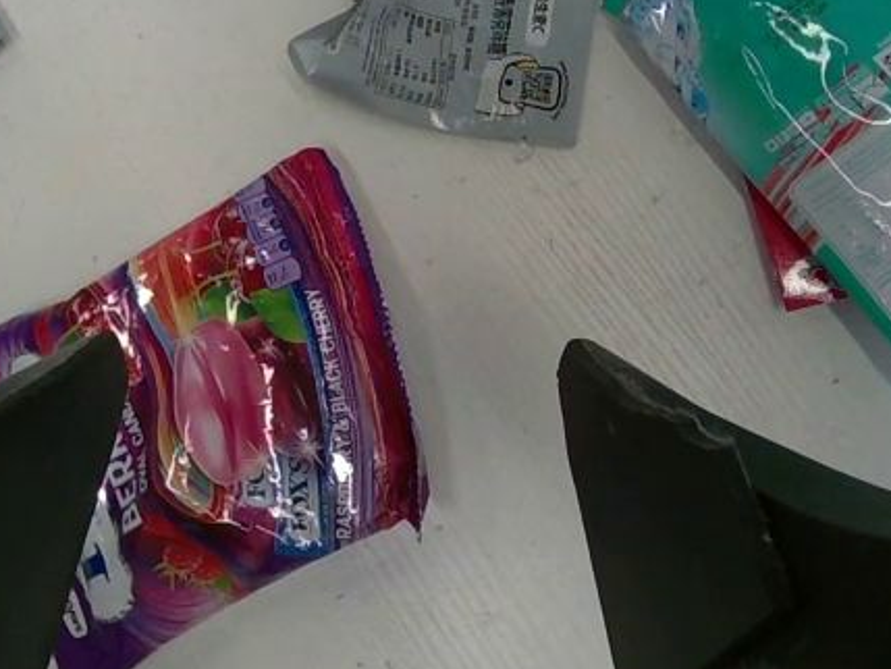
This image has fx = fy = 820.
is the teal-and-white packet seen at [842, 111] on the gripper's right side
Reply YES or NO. YES.
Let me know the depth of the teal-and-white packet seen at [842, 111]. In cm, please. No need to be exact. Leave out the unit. 24
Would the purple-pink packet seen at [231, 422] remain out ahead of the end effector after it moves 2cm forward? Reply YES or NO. YES.
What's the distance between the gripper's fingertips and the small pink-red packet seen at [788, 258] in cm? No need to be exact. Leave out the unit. 18
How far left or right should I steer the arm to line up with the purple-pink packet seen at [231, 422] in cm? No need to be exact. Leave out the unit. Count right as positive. -4
